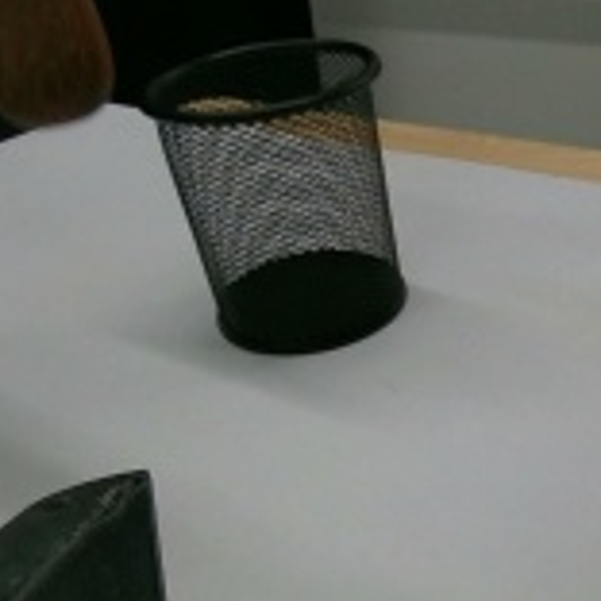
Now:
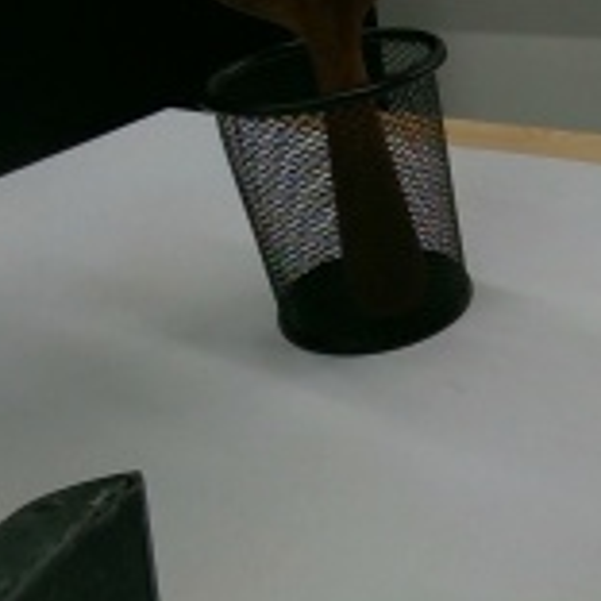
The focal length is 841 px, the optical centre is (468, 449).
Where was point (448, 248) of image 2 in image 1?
[383, 252]
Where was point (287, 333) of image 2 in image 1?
[226, 332]
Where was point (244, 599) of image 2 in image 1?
[185, 588]
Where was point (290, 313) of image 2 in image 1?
[230, 314]
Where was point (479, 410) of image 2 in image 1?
[411, 408]
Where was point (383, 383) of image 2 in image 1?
[319, 382]
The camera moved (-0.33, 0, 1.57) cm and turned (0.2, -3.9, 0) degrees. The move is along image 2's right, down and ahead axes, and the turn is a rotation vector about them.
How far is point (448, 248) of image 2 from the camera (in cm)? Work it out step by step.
Match in image 1: (383, 252)
Lens distortion: small
Without the rotation = (383, 252) rotated by (-0.2, 3.9, 0) degrees = (441, 256)
Shift in y = 256 - 248 = 8 px, too small to triangulate
Estimated depth ≈ 32.7 cm
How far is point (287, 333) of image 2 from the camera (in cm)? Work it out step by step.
Match in image 1: (226, 332)
Lens distortion: small
Without the rotation = (226, 332) rotated by (-0.2, 3.9, 0) degrees = (287, 337)
Shift in y = 337 - 333 = 4 px, too small to triangulate
Estimated depth ≈ 34.2 cm
